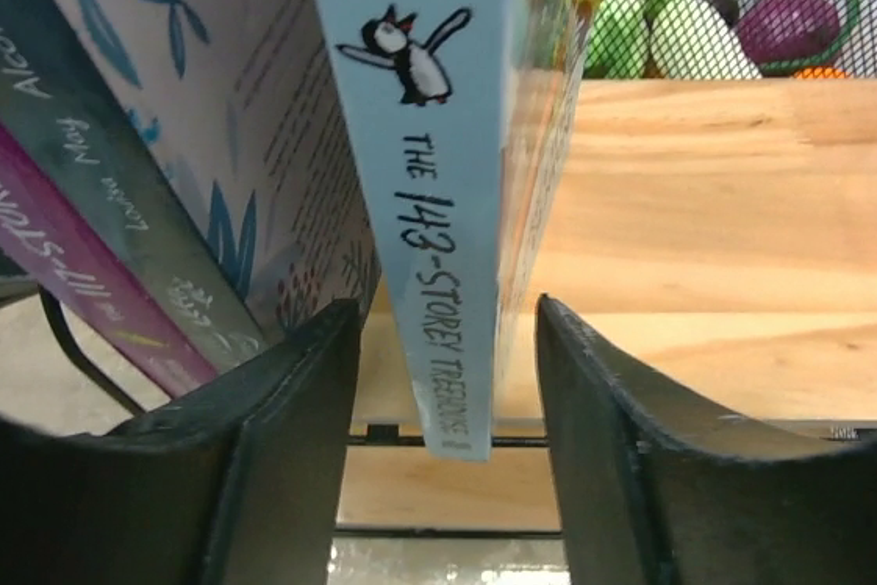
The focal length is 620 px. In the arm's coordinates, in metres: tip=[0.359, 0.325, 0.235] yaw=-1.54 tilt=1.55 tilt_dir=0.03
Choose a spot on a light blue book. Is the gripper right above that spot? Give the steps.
Light blue book: at (438, 168)
Where the gripper would land: (472, 524)
Offset right in the picture ≈ 0.004 m
Offset up in the picture ≈ -0.025 m (as if seen from straight overhead; perspective puts the point's pixel above the landing spot)
Picture right, in the arm's axes = (cos(yaw), sin(yaw)) = (cos(-1.54), sin(-1.54)) = (0.031, -1.000)
Picture up, in the arm's axes = (-sin(yaw), cos(yaw)) = (1.000, 0.031)
Move = offset right × picture right + offset up × picture up = 0.004 × (0.031, -1.000) + (-0.025) × (1.000, 0.031) = (-0.025, -0.005) m
Goal = tip + move = (0.359, 0.325) + (-0.025, -0.005) = (0.334, 0.320) m
Length of the move = √((-0.025)² + (-0.005)²) = 0.025 m
Lined up (within 0.02 m)? 0.025 ≥ 0.02, so no
